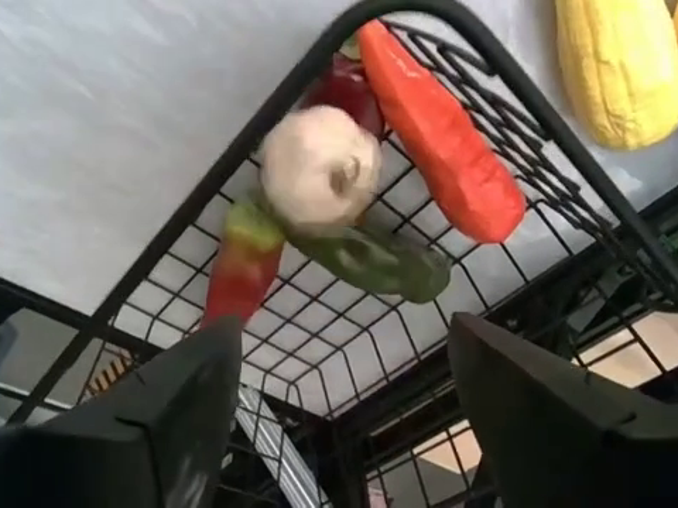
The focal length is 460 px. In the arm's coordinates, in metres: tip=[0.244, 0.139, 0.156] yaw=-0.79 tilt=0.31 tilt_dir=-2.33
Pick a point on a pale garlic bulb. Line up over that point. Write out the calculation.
Pale garlic bulb: pixel (319, 167)
Spot straight below the gripper: (327, 151)
Error right in the image ≈ -0.004 m
Error up in the image ≈ -0.006 m
Image right, in the arm's axes = (cos(yaw), sin(yaw)) = (cos(-0.79), sin(-0.79)) = (0.704, -0.710)
Image up, in the arm's axes = (-sin(yaw), cos(yaw)) = (0.710, 0.704)
Move = error right × image right + error up × image up = -0.004 × (0.704, -0.710) + (-0.006) × (0.710, 0.704) = (-0.007, -0.001) m
New position = tip + move = (0.244, 0.139) + (-0.007, -0.001) = (0.237, 0.138) m
Length of the move = √((-0.007)² + (-0.001)²) = 0.007 m
Lined up to begin with (within 0.02 m)? 0.007 < 0.02, so yes
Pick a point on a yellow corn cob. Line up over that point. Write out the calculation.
Yellow corn cob: pixel (619, 71)
Spot straight below the gripper: (327, 151)
Error right in the image ≈ 0.129 m
Error up in the image ≈ 0.022 m
Image right, in the arm's axes = (cos(yaw), sin(yaw)) = (cos(-0.79), sin(-0.79)) = (0.704, -0.710)
Image up, in the arm's axes = (-sin(yaw), cos(yaw)) = (0.710, 0.704)
Move = error right × image right + error up × image up = 0.129 × (0.704, -0.710) + 0.022 × (0.710, 0.704) = (0.106, -0.076) m
New position = tip + move = (0.244, 0.139) + (0.106, -0.076) = (0.350, 0.063) m
Length of the move = √(0.106² + (-0.076)²) = 0.130 m
Lined up to begin with (within 0.02 m)? 0.130 ≥ 0.02, so no
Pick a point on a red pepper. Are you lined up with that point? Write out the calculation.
Red pepper: pixel (230, 275)
Spot straight below the gripper: (327, 151)
Error right in the image ≈ -0.052 m
Error up in the image ≈ -0.092 m
Image right, in the arm's axes = (cos(yaw), sin(yaw)) = (cos(-0.79), sin(-0.79)) = (0.704, -0.710)
Image up, in the arm's axes = (-sin(yaw), cos(yaw)) = (0.710, 0.704)
Move = error right × image right + error up × image up = -0.052 × (0.704, -0.710) + (-0.092) × (0.710, 0.704) = (-0.102, -0.028) m
New position = tip + move = (0.244, 0.139) + (-0.102, -0.028) = (0.142, 0.111) m
Length of the move = √((-0.102)² + (-0.028)²) = 0.106 m
Lined up (within 0.02 m)? 0.106 ≥ 0.02, so no
